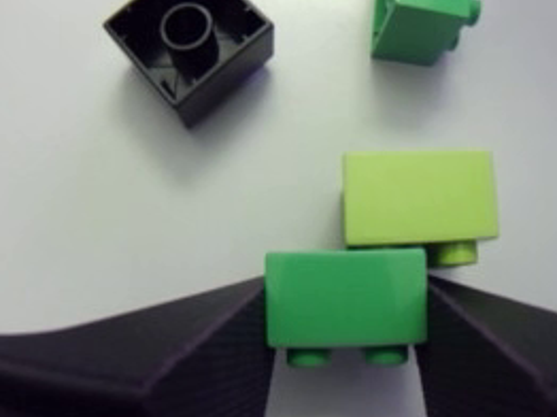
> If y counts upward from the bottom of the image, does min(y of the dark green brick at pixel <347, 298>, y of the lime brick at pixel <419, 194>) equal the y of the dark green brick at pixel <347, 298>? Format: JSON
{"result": "yes"}
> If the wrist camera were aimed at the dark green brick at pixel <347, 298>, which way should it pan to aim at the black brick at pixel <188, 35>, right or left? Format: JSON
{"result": "left"}
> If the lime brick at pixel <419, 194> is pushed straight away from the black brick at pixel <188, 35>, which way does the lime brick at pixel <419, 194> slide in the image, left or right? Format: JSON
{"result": "right"}
